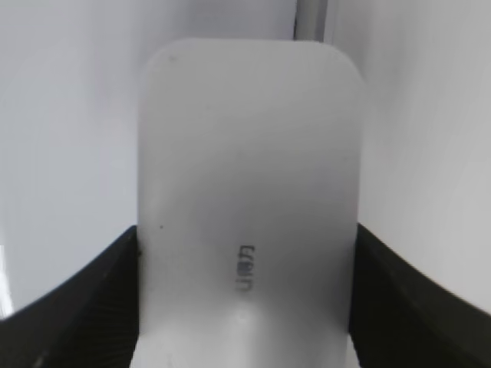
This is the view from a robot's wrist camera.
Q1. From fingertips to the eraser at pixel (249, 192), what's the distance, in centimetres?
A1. approximately 2.8 centimetres

